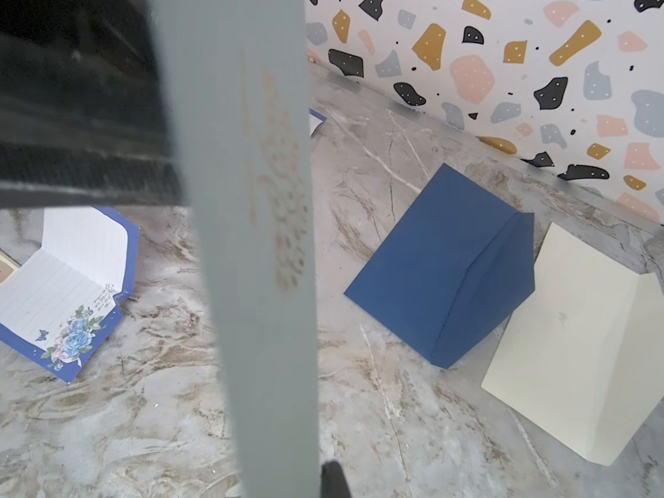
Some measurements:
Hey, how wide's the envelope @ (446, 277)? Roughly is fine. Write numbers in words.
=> one hundred forty-eight millimetres
